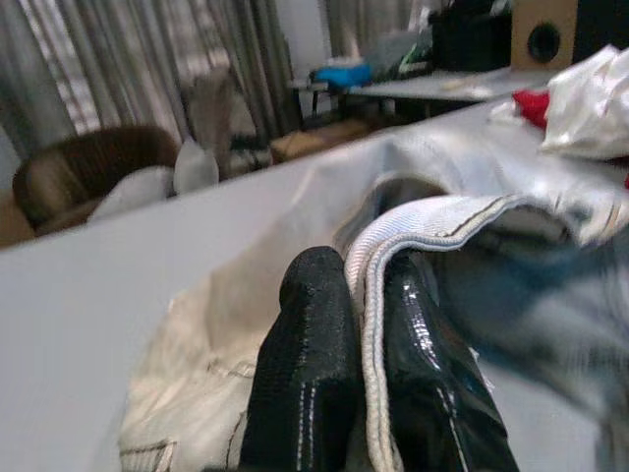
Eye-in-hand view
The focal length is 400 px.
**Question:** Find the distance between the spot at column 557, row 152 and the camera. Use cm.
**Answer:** Roughly 59.6 centimetres

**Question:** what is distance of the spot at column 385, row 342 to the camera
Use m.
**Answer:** Roughly 0.063 metres

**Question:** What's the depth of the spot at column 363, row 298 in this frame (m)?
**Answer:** Roughly 0.070 metres

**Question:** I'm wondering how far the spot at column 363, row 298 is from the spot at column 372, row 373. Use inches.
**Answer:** Roughly 0.5 inches

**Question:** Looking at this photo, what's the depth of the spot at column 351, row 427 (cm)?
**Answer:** Roughly 5.8 centimetres

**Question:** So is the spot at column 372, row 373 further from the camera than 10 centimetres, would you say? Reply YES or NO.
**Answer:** NO

